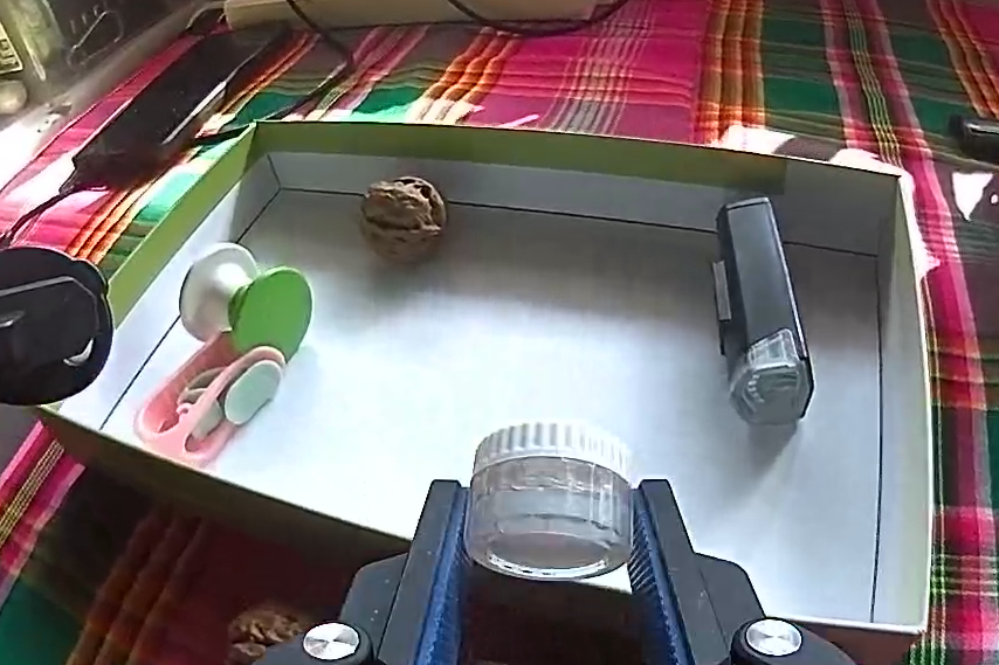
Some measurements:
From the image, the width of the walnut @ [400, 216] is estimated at 29 mm.
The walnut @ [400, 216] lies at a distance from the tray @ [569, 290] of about 60 mm.
